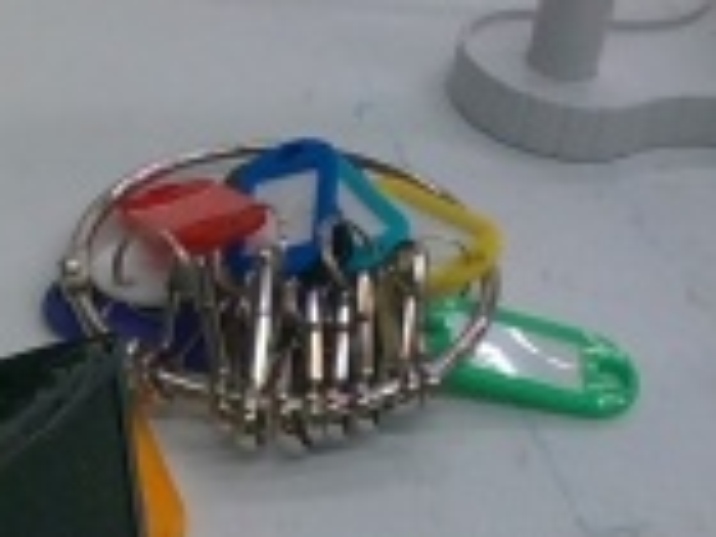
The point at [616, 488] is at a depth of 208 mm.
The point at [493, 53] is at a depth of 308 mm.
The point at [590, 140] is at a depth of 294 mm.
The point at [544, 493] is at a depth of 205 mm.
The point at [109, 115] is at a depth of 285 mm.
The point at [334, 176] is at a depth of 247 mm.
